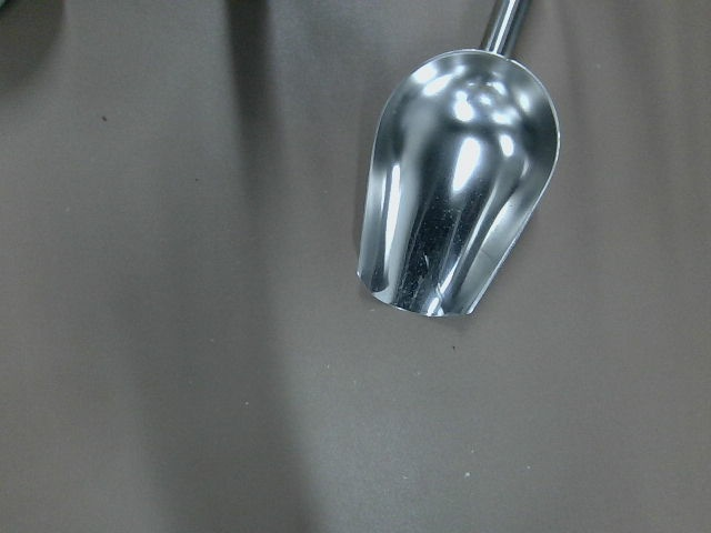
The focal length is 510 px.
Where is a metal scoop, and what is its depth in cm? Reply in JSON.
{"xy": [458, 189], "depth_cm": 28.6}
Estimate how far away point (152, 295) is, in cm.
31.1
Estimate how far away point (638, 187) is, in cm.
31.7
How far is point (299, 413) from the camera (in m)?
0.316
